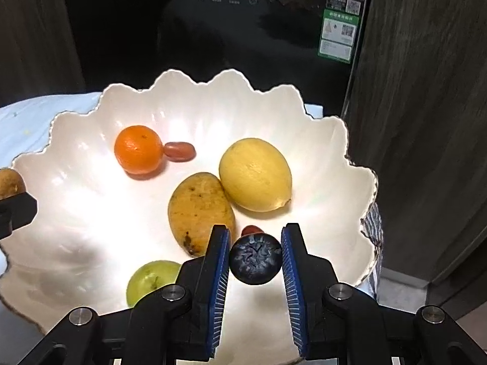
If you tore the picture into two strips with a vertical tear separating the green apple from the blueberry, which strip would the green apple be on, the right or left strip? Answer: left
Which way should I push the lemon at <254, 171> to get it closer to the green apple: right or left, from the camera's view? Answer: left
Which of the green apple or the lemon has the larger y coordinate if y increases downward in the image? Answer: the green apple
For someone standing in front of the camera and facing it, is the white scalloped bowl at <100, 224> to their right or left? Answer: right
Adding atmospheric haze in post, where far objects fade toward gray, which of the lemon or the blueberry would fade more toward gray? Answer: the lemon
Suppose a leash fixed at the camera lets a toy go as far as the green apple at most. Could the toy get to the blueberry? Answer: yes
